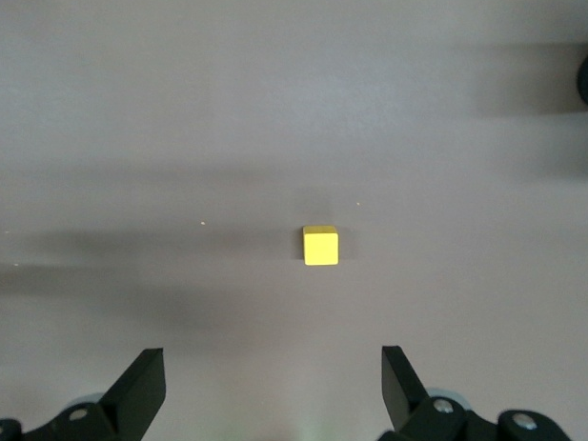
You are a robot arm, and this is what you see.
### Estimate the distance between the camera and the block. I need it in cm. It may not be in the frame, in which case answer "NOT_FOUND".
Approx. 54.7 cm.

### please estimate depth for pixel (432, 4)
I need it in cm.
Approx. 51.3 cm.

